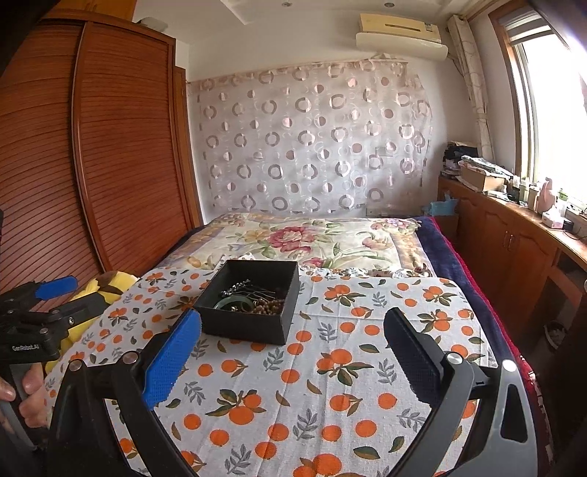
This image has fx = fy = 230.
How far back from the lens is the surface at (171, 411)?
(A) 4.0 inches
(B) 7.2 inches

(B) 7.2 inches

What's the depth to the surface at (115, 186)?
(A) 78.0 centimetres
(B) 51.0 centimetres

(A) 78.0 centimetres

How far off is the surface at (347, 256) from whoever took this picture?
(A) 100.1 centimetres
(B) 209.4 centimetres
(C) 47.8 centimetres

(A) 100.1 centimetres

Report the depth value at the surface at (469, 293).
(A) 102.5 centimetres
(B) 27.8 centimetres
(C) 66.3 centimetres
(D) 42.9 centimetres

(C) 66.3 centimetres

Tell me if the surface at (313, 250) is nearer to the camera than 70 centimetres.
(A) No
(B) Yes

(A) No

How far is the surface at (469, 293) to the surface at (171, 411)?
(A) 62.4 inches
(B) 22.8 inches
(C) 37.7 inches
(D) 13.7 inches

(C) 37.7 inches

